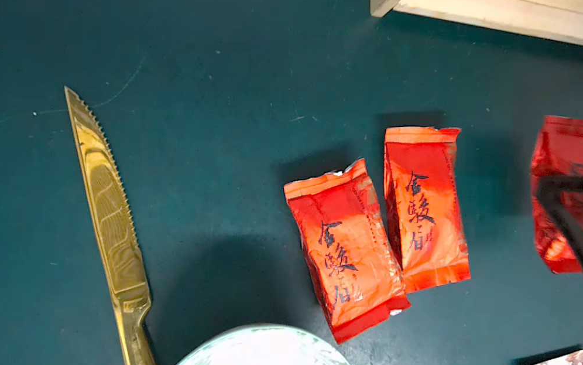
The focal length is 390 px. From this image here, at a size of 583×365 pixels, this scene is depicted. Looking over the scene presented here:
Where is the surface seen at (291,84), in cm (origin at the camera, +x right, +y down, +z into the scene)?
(0.2, -5.8, 25.4)

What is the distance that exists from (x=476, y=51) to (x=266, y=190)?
18.4 cm

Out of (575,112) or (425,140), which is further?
(575,112)

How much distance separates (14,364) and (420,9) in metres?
0.30

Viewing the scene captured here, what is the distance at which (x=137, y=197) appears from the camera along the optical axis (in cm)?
23.6

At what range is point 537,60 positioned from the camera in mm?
294

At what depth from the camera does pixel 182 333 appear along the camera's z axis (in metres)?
0.24

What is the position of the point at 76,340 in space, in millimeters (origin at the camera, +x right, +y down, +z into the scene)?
(-115, 80, 229)

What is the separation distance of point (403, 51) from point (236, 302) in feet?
0.63

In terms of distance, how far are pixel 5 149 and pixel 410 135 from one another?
229 millimetres

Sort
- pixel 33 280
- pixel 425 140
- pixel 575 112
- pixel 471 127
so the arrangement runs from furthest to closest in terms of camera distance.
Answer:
pixel 575 112 > pixel 471 127 > pixel 425 140 > pixel 33 280

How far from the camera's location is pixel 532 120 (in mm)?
293

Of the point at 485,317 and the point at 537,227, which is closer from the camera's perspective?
the point at 537,227

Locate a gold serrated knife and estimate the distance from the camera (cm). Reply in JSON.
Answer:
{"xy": [107, 207], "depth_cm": 23.1}

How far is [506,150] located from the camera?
288mm

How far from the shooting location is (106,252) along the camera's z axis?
230mm

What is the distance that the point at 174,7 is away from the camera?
239 mm

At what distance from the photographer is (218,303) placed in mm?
244
